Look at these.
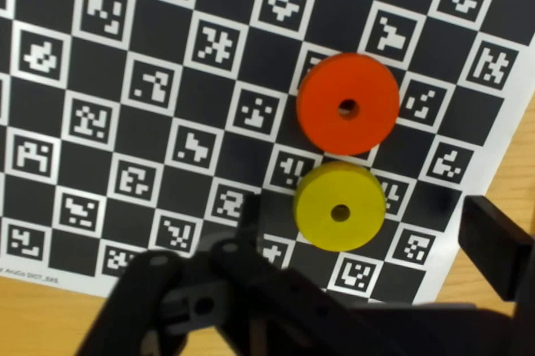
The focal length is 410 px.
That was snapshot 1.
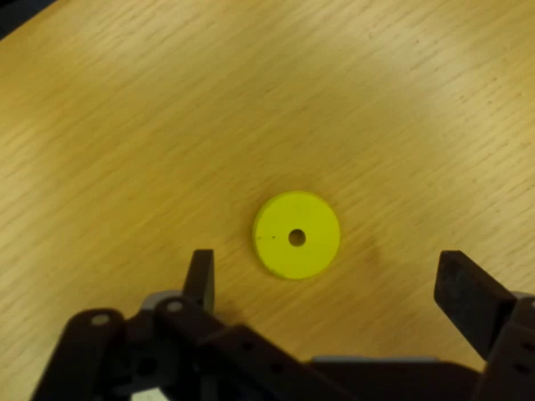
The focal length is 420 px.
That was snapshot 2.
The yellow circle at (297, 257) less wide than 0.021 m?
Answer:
no
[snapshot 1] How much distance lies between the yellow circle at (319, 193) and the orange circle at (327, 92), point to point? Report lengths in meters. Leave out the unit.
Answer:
0.040
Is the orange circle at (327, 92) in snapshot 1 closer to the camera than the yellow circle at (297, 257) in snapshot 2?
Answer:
yes
